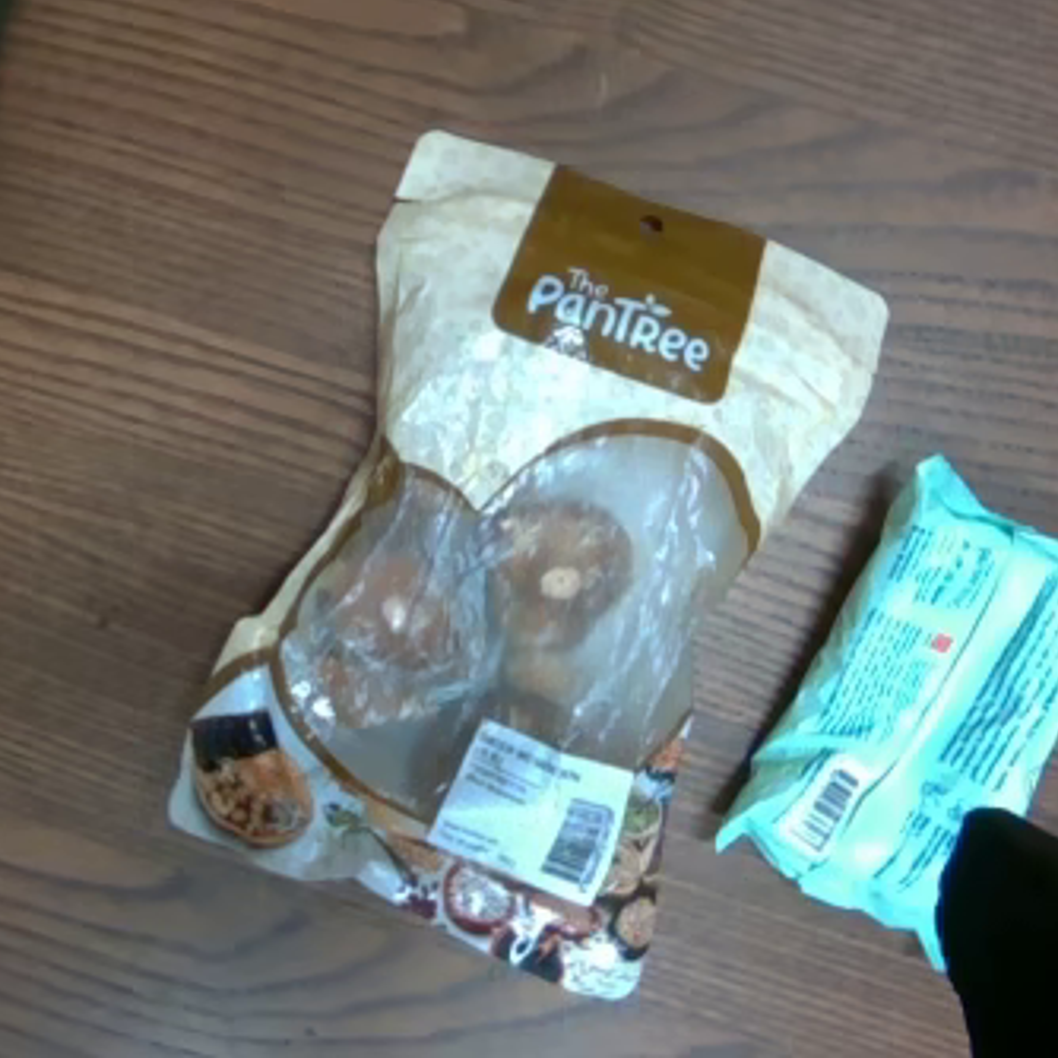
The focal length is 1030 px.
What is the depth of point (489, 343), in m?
0.291
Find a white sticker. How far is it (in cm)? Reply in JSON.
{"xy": [533, 809], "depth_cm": 27.9}
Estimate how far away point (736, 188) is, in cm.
32.4
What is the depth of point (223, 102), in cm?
32.8
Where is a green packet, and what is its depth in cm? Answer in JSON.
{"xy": [989, 619], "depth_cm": 28.6}
